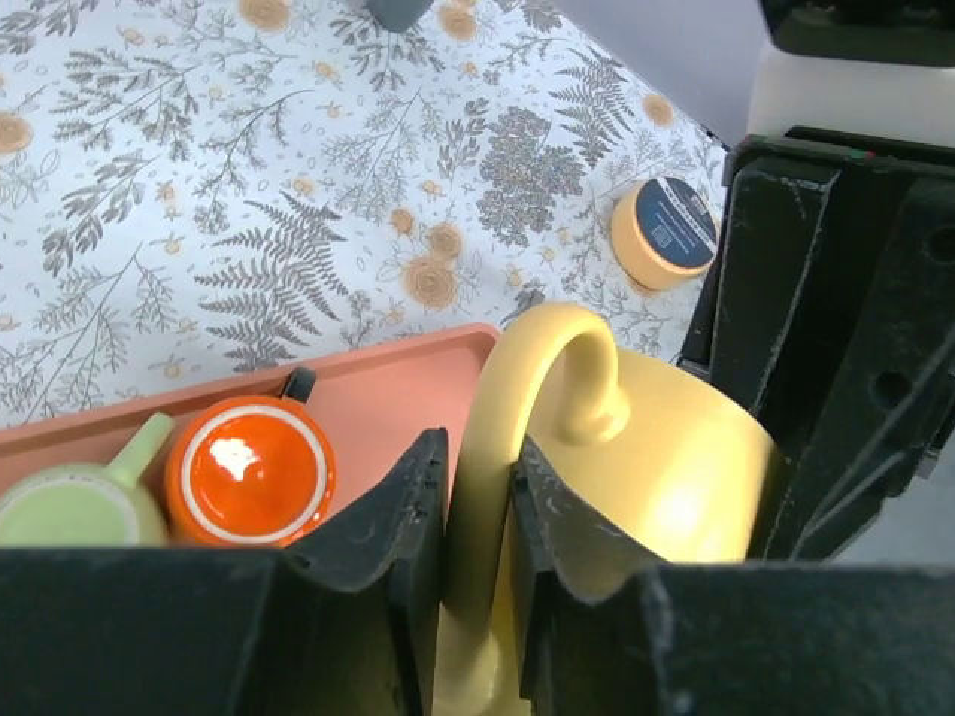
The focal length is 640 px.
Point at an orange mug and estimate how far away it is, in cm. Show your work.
Location: (251, 478)
Edges: (165, 487), (329, 447)
Apparent size = √((329 − 165)² + (487 − 447)²) = 169 px
Physical size ≈ 8.0 cm
Distance = focal length × physical size / apparent size = 640 × 8.0 / 169 = 30.3 cm
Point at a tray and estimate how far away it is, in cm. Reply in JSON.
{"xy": [396, 387], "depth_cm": 46.0}
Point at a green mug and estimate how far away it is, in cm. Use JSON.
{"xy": [79, 506], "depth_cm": 27.1}
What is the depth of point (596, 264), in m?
0.596
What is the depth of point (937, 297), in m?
0.136
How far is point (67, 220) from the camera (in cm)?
41.5
